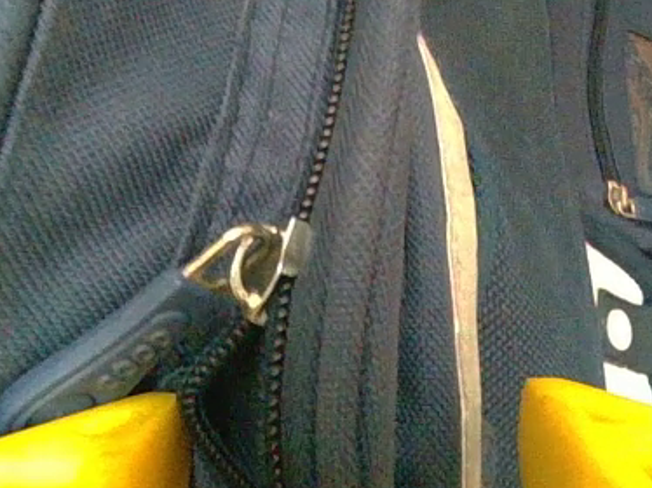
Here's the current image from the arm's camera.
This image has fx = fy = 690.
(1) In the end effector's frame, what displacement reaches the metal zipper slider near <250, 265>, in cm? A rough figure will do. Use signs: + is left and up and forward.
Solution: [1, 2, 1]
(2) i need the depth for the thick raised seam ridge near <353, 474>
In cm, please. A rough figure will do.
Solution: 9
